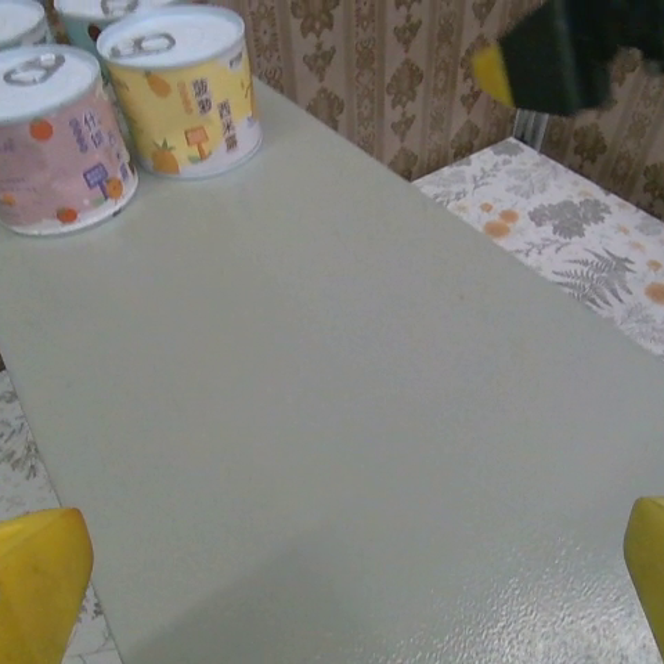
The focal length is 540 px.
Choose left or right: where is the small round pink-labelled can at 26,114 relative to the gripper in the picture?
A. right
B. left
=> B. left
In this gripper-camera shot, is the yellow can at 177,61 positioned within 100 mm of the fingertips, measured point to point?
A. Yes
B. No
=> B. No
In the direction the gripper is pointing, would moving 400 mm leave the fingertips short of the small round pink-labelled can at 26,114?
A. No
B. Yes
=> A. No
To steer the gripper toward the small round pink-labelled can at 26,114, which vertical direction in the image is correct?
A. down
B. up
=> B. up
